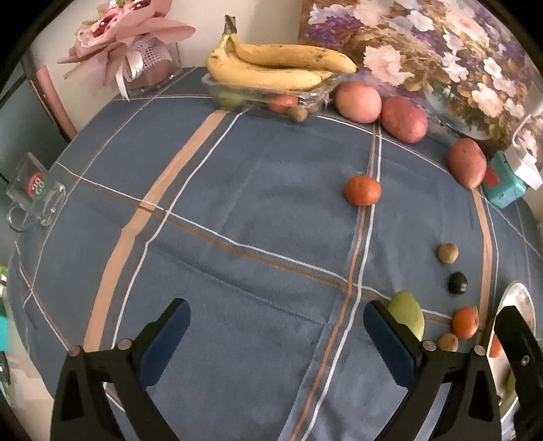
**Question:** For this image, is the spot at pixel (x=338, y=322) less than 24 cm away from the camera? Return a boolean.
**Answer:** true

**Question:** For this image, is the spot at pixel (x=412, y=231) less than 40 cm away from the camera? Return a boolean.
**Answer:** true

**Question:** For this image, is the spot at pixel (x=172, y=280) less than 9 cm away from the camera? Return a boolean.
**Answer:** false

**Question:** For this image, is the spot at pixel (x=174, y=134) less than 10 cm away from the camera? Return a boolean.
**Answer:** false

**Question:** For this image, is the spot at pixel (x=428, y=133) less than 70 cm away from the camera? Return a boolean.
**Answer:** true

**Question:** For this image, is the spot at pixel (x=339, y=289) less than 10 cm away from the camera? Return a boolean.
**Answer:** false

